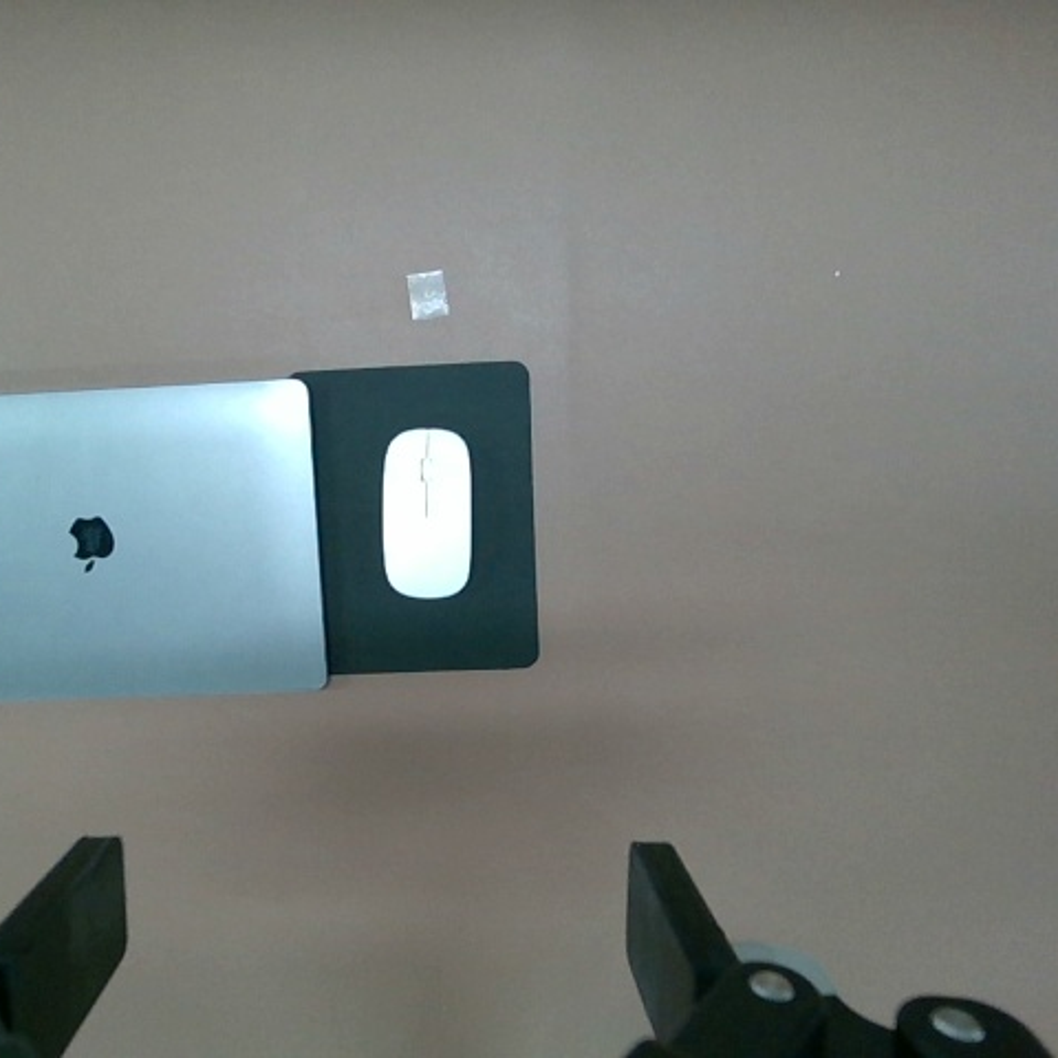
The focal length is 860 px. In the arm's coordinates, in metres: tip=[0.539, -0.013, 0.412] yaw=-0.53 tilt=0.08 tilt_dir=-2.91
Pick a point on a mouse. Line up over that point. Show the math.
Mouse: at (428, 512)
Going straight down, the gripper lands at: (451, 544)
Offset right in the image ≈ -0.014 m
Offset up in the image ≈ 0.022 m
Image right, in the arm's axes = (cos(yaw), sin(yaw)) = (cos(-0.53), sin(-0.53)) = (0.863, -0.506)
Image up, in the arm's axes = (-sin(yaw), cos(yaw)) = (0.506, 0.863)
Move = offset right × image right + offset up × image up = -0.014 × (0.863, -0.506) + 0.022 × (0.506, 0.863) = (-0.001, 0.026) m
Target = tip + move = (0.539, -0.013) + (-0.001, 0.026) = (0.538, 0.013) m
Length of the move = √((-0.001)² + 0.026²) = 0.026 m
Lined up already (within 0.02 m)? 0.026 ≥ 0.02, so no
